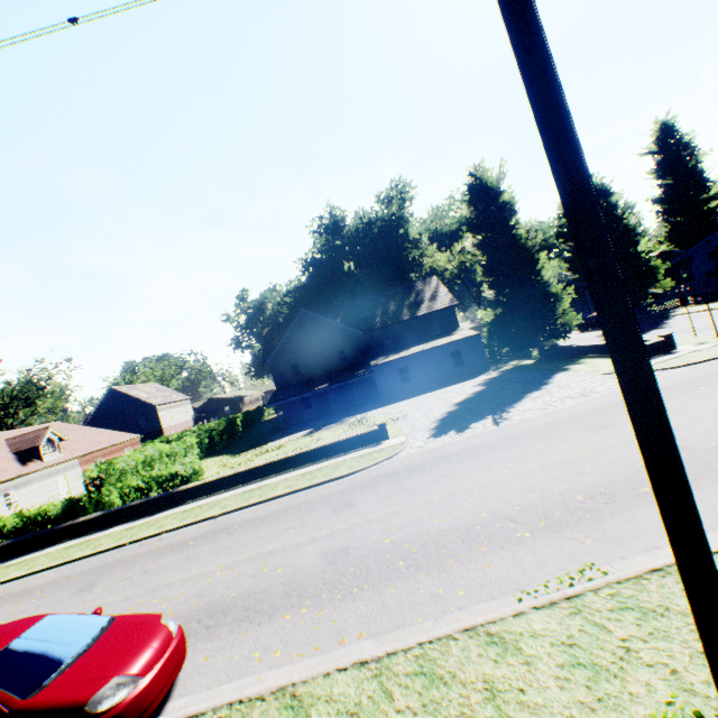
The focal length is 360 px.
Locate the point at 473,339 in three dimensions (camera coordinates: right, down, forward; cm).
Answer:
(1039, -177, 3244)

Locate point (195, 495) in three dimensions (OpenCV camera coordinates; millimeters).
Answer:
(-7822, 6532, 17203)

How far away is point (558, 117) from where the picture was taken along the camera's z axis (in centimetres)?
260

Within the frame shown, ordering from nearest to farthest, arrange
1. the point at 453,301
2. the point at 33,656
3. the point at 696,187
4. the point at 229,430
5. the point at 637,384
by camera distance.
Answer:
the point at 637,384
the point at 33,656
the point at 453,301
the point at 229,430
the point at 696,187

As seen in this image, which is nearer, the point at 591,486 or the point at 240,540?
the point at 591,486

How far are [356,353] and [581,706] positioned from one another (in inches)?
1345

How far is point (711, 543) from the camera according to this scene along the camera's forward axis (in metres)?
5.05

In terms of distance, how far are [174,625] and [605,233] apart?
8.06m

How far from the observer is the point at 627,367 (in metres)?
2.60

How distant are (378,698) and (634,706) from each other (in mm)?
2644

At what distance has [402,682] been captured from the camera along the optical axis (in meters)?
4.39

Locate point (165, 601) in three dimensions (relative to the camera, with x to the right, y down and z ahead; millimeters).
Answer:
(-4527, 5682, 8398)

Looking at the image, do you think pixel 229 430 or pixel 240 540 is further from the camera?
pixel 229 430

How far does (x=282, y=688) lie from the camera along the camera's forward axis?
4848 mm

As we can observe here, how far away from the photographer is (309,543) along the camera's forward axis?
910 cm

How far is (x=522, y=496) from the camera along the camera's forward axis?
8.16 metres

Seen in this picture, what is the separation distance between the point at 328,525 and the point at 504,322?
22.9 meters

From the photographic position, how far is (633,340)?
2.57 meters

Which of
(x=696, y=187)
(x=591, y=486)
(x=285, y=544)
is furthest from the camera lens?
(x=696, y=187)

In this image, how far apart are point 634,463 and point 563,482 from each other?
5.22ft

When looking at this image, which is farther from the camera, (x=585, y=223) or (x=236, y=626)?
(x=236, y=626)

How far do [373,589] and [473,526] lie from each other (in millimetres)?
2479

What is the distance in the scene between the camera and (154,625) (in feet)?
19.0
